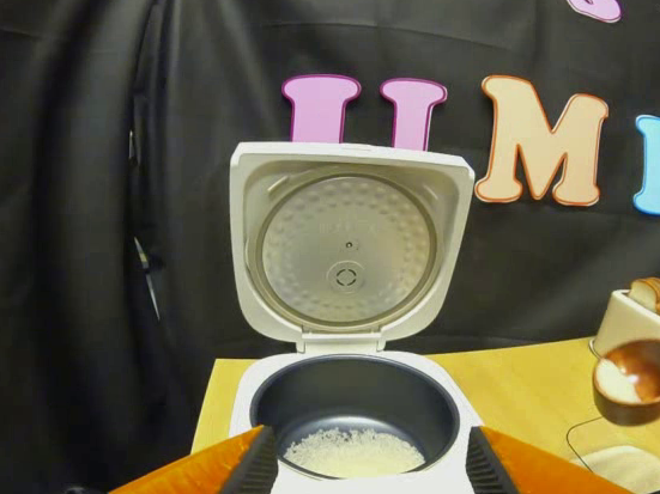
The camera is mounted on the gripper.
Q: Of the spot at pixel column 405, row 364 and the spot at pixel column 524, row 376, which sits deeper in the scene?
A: The spot at pixel column 524, row 376
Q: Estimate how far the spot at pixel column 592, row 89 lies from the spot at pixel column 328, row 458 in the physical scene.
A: 913 millimeters
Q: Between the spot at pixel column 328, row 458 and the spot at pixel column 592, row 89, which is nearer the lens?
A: The spot at pixel column 328, row 458
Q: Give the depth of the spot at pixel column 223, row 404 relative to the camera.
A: 502 millimeters
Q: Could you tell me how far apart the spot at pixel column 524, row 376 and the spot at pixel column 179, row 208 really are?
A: 710 millimeters
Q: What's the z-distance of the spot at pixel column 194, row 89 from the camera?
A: 606 millimeters
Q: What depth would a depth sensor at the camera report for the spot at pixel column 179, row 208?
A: 639 millimeters
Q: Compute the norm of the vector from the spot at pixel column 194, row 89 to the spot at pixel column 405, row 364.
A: 612 millimeters
